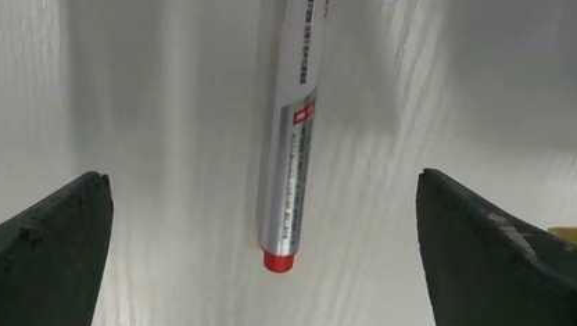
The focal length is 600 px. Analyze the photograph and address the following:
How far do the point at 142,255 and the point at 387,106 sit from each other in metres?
0.08

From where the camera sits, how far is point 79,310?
12.4 cm

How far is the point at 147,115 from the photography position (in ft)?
0.51

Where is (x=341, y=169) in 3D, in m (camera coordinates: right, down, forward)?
(0.015, 0.002, 0.168)

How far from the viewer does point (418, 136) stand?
0.540ft

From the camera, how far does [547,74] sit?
0.16m

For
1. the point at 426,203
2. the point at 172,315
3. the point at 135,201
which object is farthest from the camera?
the point at 172,315

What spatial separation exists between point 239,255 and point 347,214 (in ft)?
0.11

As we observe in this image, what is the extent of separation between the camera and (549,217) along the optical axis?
0.18 metres

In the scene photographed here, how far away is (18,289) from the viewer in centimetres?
9.3

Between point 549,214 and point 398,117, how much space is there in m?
0.06

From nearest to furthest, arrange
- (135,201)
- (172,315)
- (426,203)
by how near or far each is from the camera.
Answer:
(426,203)
(135,201)
(172,315)

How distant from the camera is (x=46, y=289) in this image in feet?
0.34

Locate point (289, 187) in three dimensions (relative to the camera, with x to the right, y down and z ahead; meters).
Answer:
(0.000, 0.007, 0.166)

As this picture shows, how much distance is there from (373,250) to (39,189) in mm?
98

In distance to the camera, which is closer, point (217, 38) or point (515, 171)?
point (217, 38)

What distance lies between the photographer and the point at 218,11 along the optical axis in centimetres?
14.1

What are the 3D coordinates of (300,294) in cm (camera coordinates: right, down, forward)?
(0.3, 4.1, 19.1)

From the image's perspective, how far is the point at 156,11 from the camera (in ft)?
0.46

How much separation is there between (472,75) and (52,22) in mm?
106

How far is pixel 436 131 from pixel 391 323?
71mm

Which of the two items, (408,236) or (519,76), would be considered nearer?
(519,76)
